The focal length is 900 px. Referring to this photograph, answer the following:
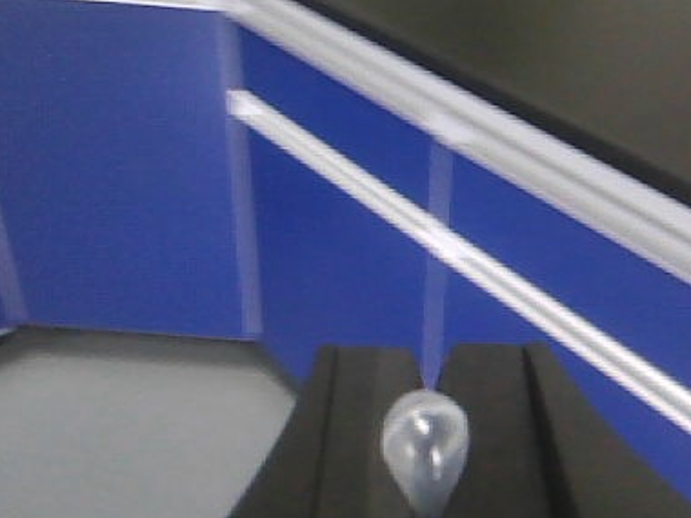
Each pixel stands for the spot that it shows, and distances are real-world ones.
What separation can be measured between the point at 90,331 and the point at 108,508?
0.358 metres

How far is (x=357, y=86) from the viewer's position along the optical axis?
95.5 cm

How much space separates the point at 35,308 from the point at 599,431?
143.2 cm

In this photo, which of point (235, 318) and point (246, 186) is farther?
point (235, 318)

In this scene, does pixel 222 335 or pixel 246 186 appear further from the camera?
pixel 222 335

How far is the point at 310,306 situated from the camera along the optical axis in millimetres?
1256

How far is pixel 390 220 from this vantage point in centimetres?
101.5

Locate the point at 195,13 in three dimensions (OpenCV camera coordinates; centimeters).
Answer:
(-18.5, -30.3, 110.6)

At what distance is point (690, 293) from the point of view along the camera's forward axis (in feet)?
2.353

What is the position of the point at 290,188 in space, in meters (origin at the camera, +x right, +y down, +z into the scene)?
(-0.071, -0.092, 1.167)

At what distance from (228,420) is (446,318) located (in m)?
0.539

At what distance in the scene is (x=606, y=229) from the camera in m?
0.758

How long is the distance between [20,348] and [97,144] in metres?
0.474

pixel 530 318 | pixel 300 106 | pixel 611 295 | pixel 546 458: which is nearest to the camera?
pixel 546 458

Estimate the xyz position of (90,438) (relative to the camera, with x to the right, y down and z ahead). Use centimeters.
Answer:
(-37.4, 26.2, 140.7)

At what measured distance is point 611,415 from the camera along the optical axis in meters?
0.829

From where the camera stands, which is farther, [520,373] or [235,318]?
[235,318]

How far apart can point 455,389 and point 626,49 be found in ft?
2.613

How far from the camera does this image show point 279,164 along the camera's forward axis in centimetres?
116.2

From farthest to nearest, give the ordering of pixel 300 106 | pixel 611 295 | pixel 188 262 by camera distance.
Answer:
pixel 188 262 → pixel 300 106 → pixel 611 295

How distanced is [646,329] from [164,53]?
69.5 centimetres

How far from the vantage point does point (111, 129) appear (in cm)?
122.3

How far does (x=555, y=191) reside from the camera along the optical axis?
786mm
